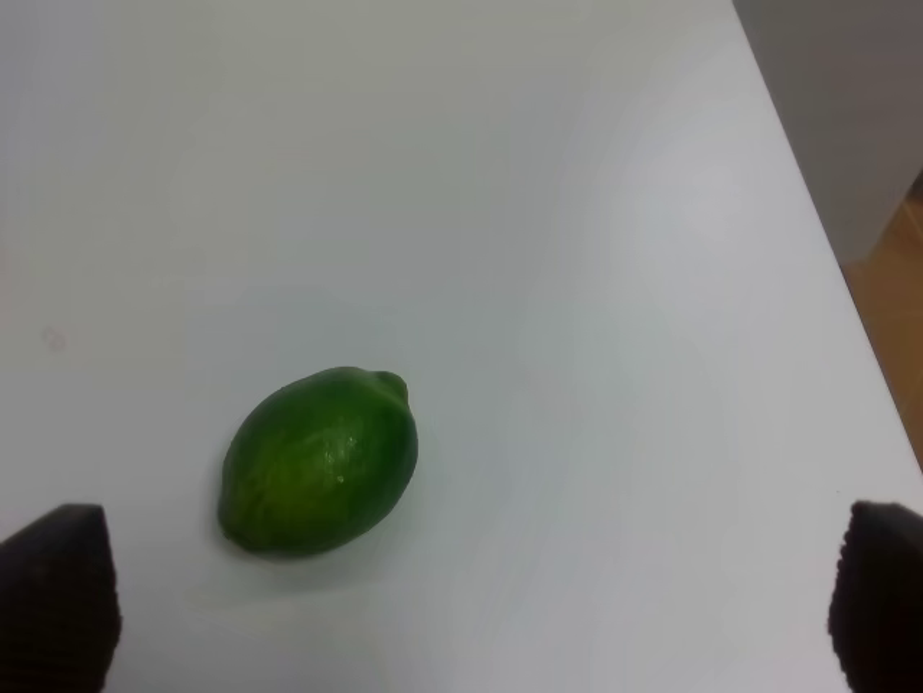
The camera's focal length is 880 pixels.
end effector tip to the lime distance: 222 millimeters
